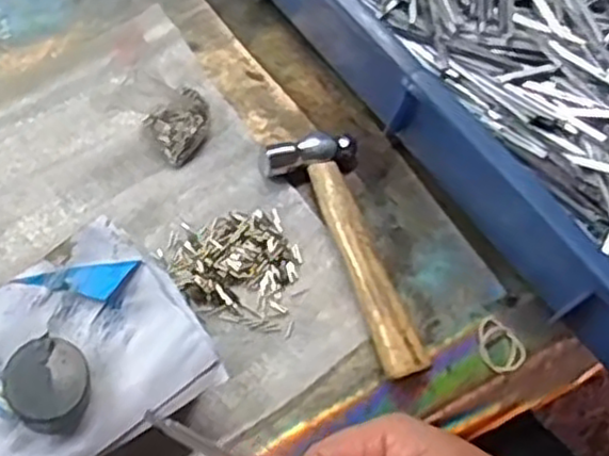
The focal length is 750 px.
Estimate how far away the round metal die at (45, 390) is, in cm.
34.6
